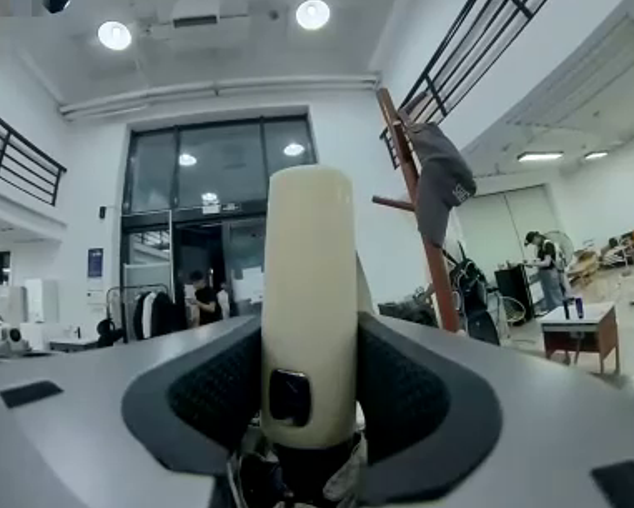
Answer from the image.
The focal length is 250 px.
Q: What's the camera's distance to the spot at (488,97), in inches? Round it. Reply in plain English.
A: In camera coordinates, the spot at (488,97) has a depth of 70 inches.
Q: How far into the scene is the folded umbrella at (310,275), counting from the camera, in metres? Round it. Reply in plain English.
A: The range from the camera to the folded umbrella at (310,275) is 0.10 metres.
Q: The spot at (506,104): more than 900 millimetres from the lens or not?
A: yep
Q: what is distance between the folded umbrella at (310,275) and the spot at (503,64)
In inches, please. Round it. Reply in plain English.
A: The estimated distance from the spot at (503,64) to the folded umbrella at (310,275) is 106 inches.
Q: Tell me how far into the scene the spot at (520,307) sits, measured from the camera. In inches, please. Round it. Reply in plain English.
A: From where the picture was taken, the spot at (520,307) is about 134 inches away.
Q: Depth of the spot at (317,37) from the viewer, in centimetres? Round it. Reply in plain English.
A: The camera sees the spot at (317,37) at a depth of 325 centimetres.
